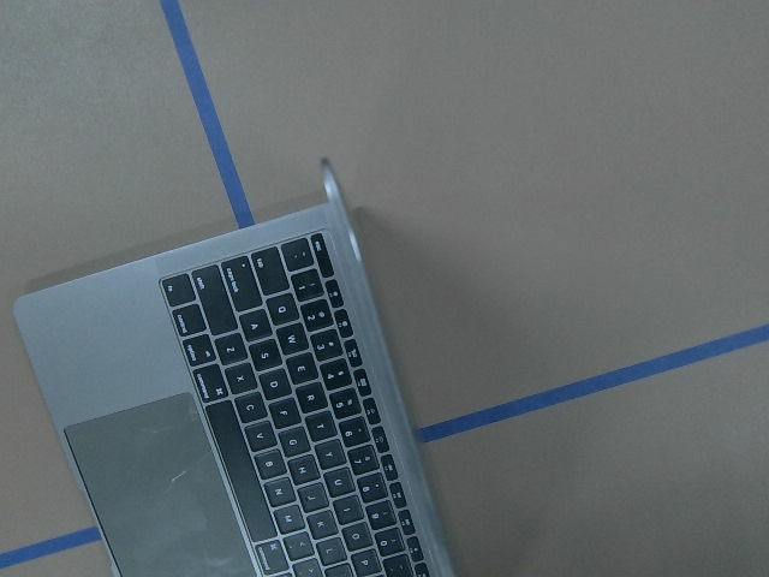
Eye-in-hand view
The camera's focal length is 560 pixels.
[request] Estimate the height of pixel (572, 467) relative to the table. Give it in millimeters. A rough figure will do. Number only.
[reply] 0
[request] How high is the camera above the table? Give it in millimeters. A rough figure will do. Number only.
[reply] 337
